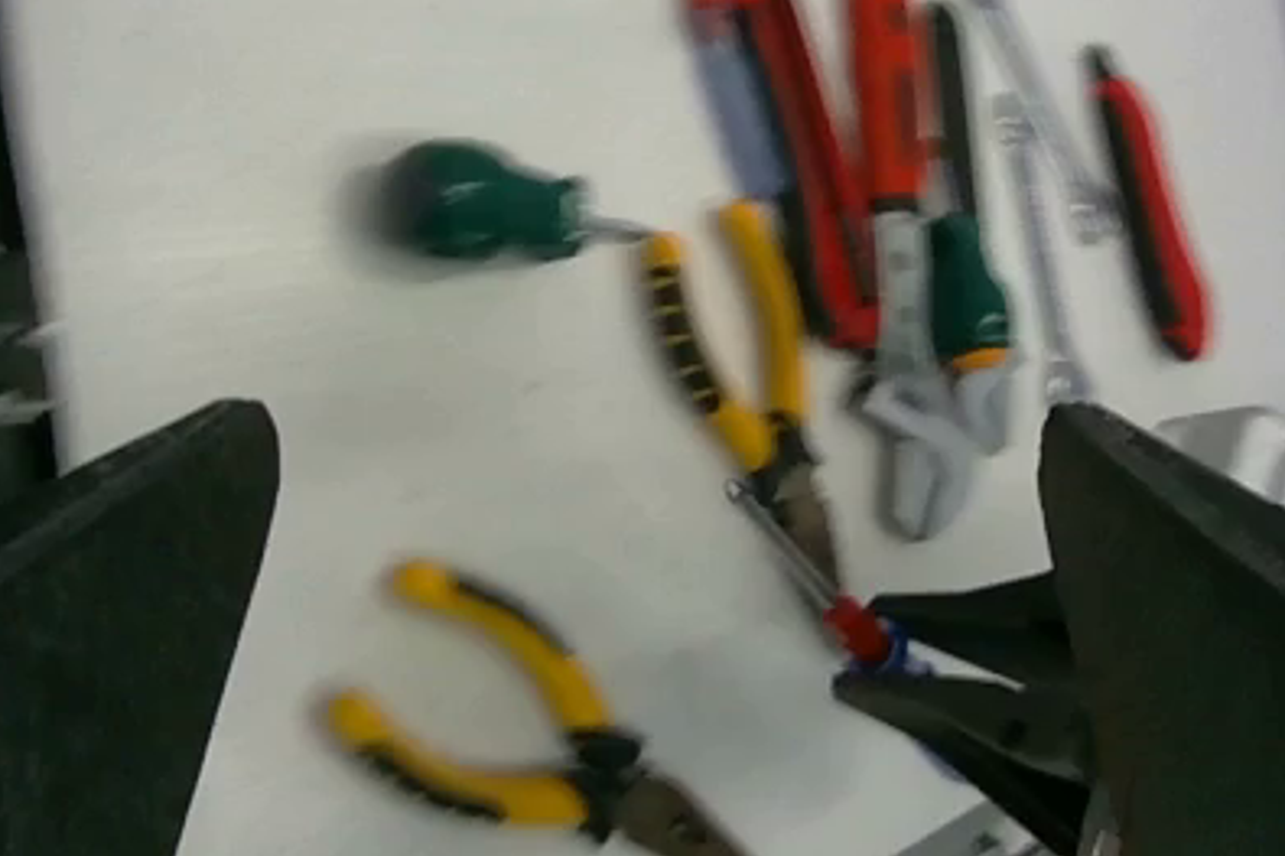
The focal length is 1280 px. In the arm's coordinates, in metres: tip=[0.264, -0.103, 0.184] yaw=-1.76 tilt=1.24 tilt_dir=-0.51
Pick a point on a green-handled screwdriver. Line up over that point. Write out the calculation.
Green-handled screwdriver: at (457, 196)
Spot straight below the gripper: (107, 506)
Gap right in the picture ≈ 0.070 m
Gap up in the picture ≈ 0.081 m
Picture right, in the arm's axes = (cos(yaw), sin(yaw)) = (cos(-1.76), sin(-1.76)) = (-0.188, -0.982)
Picture up, in the arm's axes = (-sin(yaw), cos(yaw)) = (0.982, -0.188)
Move = gap right · picture right + gap up · picture up = 0.070 · (-0.188, -0.982) + 0.081 · (0.982, -0.188) = (0.066, -0.084) m
Target = tip + move = (0.264, -0.103) + (0.066, -0.084) = (0.330, -0.187) m
Distance to move = √(0.066² + (-0.084)²) = 0.107 m
Already lined up (within 0.02 m)? 0.107 ≥ 0.02, so no
